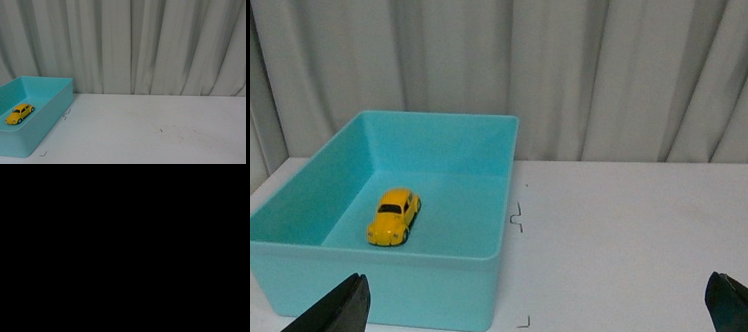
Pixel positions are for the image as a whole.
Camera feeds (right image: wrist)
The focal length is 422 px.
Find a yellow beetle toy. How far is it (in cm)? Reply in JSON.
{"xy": [394, 217], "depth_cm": 49.0}
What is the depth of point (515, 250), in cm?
50.7
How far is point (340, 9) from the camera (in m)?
0.56
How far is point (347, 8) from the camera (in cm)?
54.8
